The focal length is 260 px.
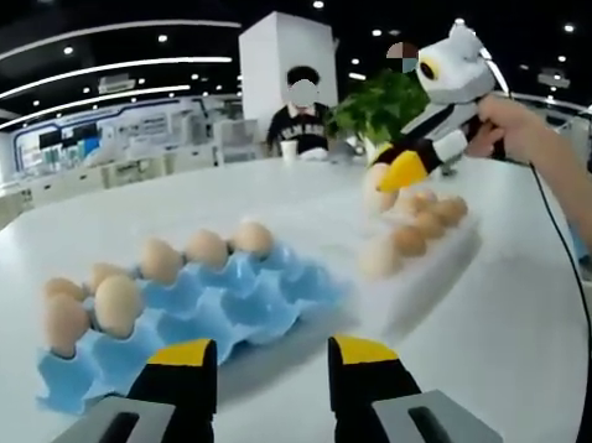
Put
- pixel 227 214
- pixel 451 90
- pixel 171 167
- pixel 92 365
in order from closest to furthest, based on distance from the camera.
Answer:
pixel 92 365 < pixel 451 90 < pixel 227 214 < pixel 171 167

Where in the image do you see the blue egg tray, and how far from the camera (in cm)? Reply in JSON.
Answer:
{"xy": [196, 309], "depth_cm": 16.6}

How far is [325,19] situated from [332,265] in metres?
4.359

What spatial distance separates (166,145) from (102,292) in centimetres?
308.6

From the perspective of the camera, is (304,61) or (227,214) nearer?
(227,214)

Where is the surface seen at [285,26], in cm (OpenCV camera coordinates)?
(-6.3, -263.2, 284.9)

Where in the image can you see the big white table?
(479, 347)

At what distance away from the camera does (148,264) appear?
0.198 m

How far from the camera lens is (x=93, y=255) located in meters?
0.303

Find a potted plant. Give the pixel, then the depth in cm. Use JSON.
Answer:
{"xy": [388, 107], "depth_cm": 66.7}

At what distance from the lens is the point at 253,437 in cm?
10.7

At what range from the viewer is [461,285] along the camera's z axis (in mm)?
230

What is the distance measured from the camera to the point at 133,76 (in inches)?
161.97

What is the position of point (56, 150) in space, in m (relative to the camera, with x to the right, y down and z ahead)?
(-4.882, -1.478, 3.575)

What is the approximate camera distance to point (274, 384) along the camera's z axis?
14.5 centimetres

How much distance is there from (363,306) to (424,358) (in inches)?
2.53

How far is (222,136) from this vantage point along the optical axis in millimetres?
2817

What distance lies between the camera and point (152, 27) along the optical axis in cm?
280.3

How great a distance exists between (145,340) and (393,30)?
493.7cm

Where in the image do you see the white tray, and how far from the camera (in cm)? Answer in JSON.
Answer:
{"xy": [421, 279], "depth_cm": 20.5}
